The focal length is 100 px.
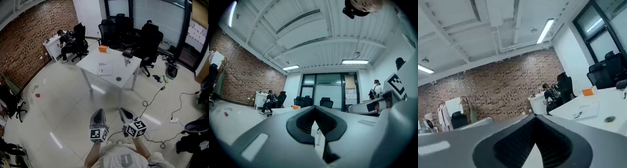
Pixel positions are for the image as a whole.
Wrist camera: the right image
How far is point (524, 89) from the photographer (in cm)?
343.3

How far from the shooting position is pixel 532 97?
3.384 meters

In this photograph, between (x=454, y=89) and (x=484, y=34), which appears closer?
(x=484, y=34)

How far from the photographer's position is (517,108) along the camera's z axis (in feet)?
10.878

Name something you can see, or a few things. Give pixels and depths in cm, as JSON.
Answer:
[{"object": "book", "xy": [585, 111], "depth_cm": 62.4}]

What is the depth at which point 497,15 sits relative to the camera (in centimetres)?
155.0

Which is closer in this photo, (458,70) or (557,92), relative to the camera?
(557,92)

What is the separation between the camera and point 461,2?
1261 millimetres

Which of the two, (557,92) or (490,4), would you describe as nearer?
(490,4)

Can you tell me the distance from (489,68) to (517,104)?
1595 mm

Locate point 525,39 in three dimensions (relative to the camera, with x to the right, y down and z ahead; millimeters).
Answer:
(67, -1560, 3232)

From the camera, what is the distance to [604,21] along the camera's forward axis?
1.565 metres

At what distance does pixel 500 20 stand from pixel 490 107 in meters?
2.607

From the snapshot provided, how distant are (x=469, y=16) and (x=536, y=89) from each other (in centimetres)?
293.5

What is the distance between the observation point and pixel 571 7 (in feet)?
6.416

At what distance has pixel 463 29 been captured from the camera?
198.9 centimetres

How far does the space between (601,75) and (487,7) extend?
103.03 inches

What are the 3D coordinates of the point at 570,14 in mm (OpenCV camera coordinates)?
(1359, -1979, 2140)
